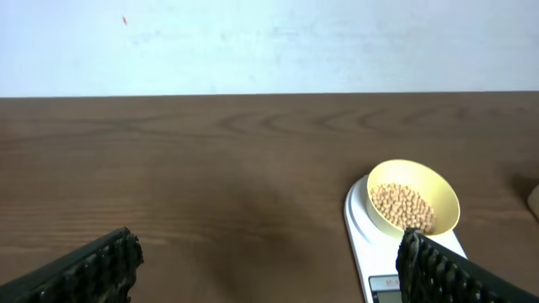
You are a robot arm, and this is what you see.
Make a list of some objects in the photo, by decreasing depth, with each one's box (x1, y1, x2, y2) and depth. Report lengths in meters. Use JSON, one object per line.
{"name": "yellow bowl", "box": [366, 160, 460, 239], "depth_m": 0.392}
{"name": "beige object", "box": [371, 183, 435, 234], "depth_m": 0.384}
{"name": "white kitchen scale", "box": [344, 175, 467, 303], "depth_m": 0.366}

